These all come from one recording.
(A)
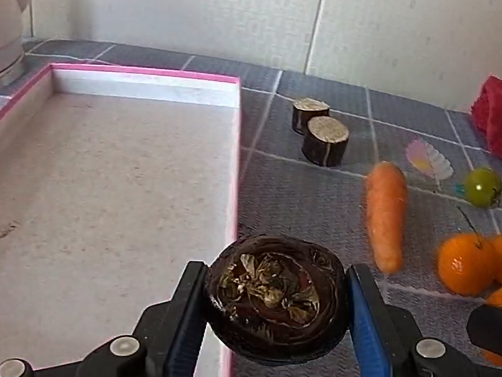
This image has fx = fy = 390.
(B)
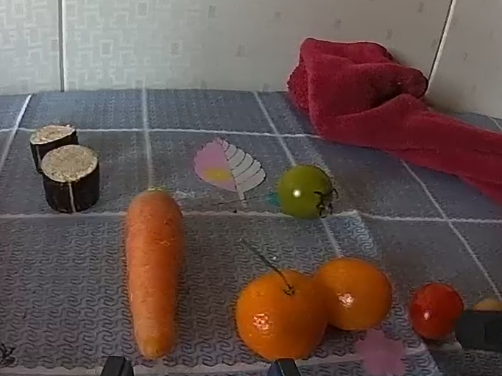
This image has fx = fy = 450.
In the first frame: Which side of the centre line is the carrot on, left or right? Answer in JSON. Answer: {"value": "right"}
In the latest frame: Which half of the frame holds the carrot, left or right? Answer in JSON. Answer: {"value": "left"}
